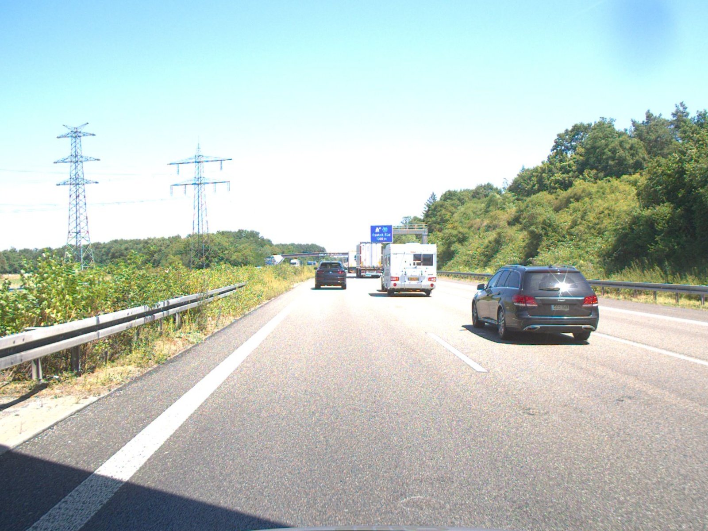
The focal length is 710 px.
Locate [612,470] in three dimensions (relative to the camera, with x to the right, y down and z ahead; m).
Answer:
(1.94, 1.47, 5.37)

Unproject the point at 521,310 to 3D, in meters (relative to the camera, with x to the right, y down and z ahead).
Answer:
(3.18, 0.81, 13.53)

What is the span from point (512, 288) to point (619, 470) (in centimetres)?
949

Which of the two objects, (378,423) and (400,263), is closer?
(378,423)

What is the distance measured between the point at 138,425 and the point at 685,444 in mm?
4950

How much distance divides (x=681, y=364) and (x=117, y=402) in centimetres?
827

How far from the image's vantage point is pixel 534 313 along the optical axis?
1275 centimetres

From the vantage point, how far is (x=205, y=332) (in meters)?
15.7

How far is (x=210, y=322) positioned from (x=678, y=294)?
2357cm

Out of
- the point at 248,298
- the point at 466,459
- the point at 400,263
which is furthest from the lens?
the point at 400,263

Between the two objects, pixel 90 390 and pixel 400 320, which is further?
pixel 400 320

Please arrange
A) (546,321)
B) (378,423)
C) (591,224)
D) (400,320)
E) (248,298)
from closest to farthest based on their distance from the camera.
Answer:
(378,423), (546,321), (400,320), (248,298), (591,224)

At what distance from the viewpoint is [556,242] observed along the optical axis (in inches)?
2369

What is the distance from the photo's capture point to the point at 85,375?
9701 millimetres

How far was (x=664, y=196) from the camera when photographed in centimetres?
4164

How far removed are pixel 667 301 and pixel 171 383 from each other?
23.5 meters

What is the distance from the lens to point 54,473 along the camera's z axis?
528 centimetres

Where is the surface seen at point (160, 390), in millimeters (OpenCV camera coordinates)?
(-2350, 1454, 8681)

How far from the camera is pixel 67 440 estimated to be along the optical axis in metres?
6.22

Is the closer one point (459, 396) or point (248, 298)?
point (459, 396)

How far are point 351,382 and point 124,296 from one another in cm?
470

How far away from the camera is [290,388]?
8884 mm

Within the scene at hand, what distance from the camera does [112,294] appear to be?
11047 millimetres
